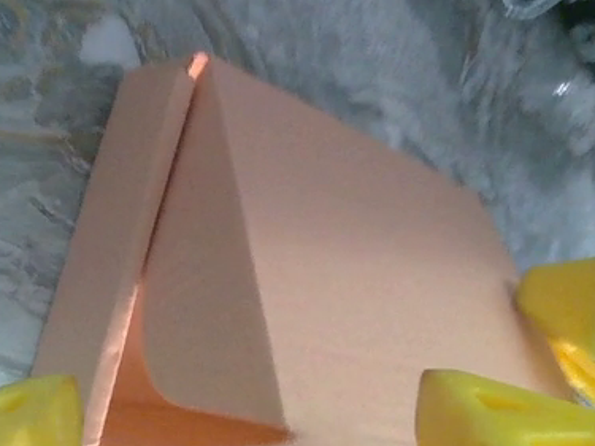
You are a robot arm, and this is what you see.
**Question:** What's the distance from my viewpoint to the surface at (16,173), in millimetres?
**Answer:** 172mm

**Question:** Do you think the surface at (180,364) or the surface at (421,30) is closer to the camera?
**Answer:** The surface at (180,364)

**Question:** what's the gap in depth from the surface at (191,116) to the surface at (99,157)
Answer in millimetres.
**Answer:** 25mm

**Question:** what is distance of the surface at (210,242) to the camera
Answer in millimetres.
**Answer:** 142mm

